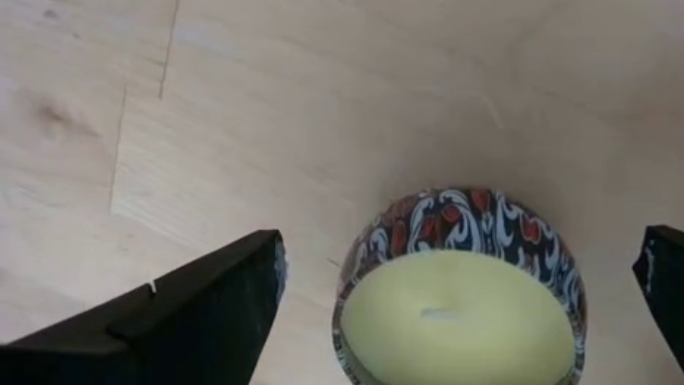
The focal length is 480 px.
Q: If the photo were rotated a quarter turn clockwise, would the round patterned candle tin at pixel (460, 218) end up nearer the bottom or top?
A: bottom
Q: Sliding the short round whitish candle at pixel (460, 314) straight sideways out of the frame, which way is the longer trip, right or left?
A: left
